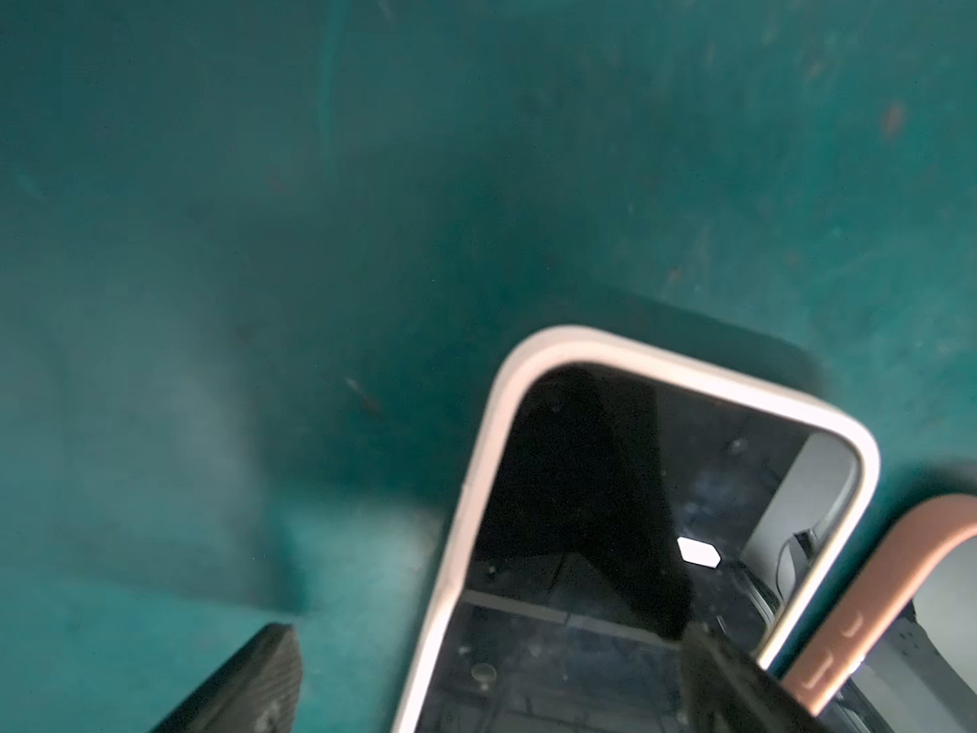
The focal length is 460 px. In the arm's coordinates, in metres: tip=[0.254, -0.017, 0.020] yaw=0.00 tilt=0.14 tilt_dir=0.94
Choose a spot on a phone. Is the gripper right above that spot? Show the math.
Phone: pixel (668, 489)
Where the gripper would land: (489, 617)
Offset right in the image ≈ 0.037 m
Offset up in the image ≈ 0.030 m
Image right, in the arm's axes = (cos(yaw), sin(yaw)) = (cos(0.00), sin(0.00)) = (1.000, 0.000)
Image up, in the arm's axes = (-sin(yaw), cos(yaw)) = (0.000, 1.000)
Move = offset right × image right + offset up × image up = 0.037 × (1.000, 0.000) + 0.030 × (0.000, 1.000) = (0.037, 0.030) m
Goal = tip + move = (0.254, -0.017) + (0.037, 0.030) = (0.291, 0.013) m
Distance to move = √(0.037² + 0.030²) = 0.048 m
Lined up (within 0.02 m)? 0.048 ≥ 0.02, so no
